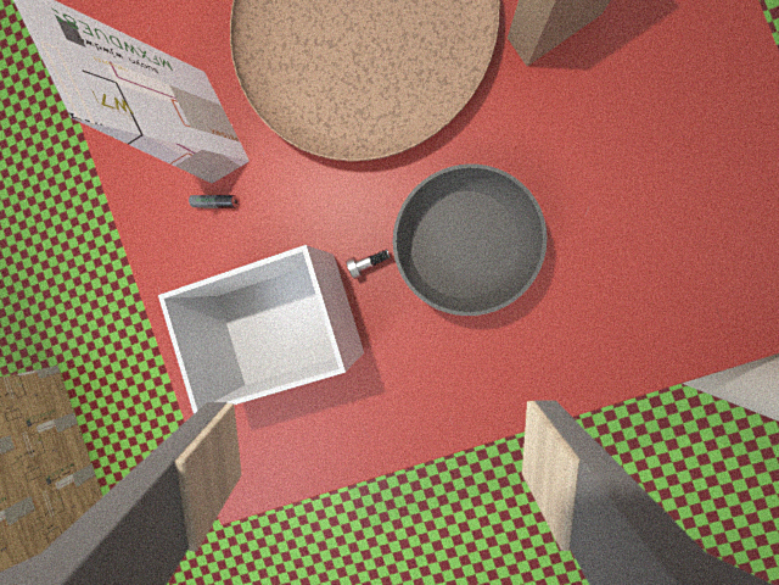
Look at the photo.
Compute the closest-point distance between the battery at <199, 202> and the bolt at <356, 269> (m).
around 0.14 m
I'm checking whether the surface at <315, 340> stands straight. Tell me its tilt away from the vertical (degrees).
around 90°
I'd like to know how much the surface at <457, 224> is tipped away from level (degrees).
around 0°
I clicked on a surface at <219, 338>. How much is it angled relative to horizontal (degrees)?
around 90°
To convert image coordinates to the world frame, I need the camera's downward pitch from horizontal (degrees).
around 83°
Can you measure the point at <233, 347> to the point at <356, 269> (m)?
around 0.17 m
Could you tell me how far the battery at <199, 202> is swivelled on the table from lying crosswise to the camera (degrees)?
around 2°
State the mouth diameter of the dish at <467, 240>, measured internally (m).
around 0.13 m
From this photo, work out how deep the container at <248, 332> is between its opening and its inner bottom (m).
around 0.08 m
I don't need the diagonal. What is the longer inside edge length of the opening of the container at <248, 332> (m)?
around 0.13 m
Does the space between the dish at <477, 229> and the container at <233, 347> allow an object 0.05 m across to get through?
yes
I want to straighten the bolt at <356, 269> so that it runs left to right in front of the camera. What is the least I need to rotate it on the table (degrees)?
around 23°
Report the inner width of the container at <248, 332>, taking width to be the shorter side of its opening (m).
around 0.10 m
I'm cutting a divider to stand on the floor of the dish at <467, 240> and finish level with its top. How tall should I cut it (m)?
around 0.04 m
